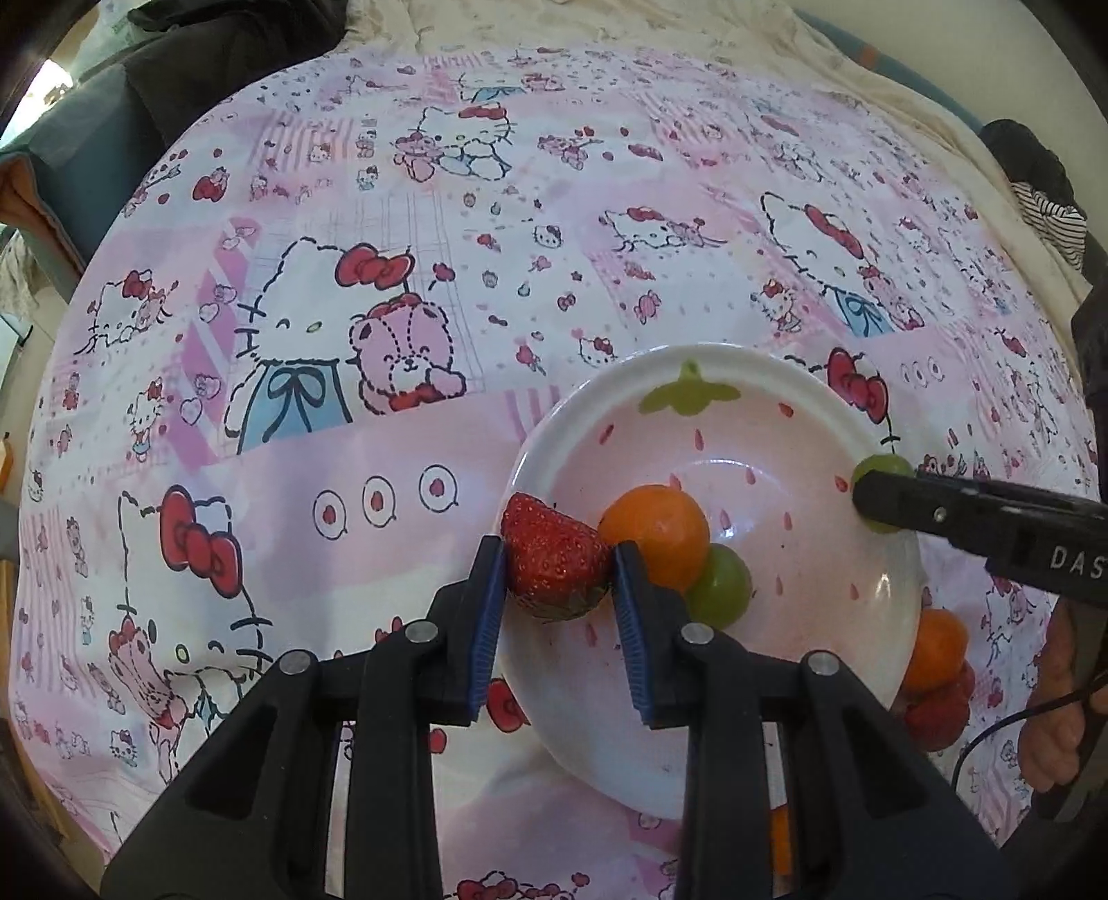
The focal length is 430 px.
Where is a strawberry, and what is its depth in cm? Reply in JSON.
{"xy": [559, 563], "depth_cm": 11.3}
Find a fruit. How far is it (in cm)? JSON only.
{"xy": [663, 520], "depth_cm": 13.2}
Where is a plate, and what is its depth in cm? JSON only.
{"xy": [752, 435], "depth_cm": 18.8}
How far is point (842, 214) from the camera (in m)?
0.27
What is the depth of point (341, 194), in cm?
21.2
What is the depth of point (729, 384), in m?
0.18
